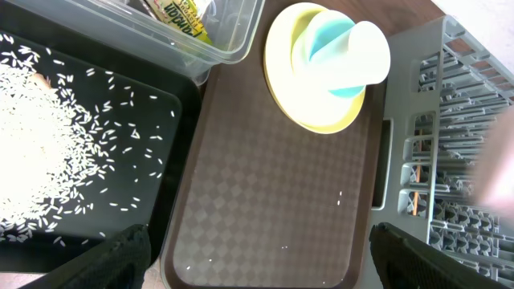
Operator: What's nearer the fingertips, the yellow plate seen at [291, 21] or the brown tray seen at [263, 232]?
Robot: the brown tray
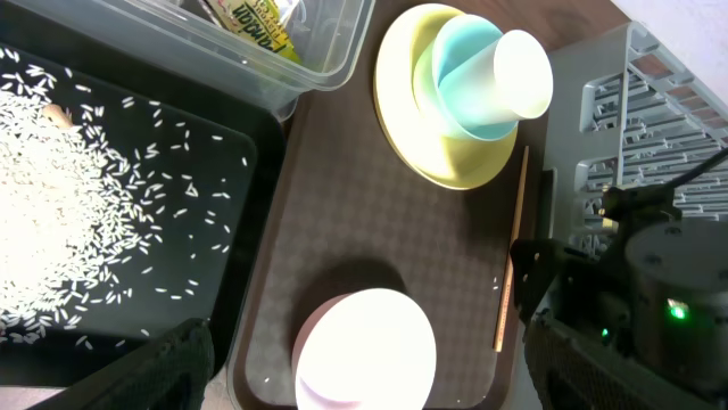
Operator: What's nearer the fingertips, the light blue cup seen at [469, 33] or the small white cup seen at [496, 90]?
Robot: the small white cup
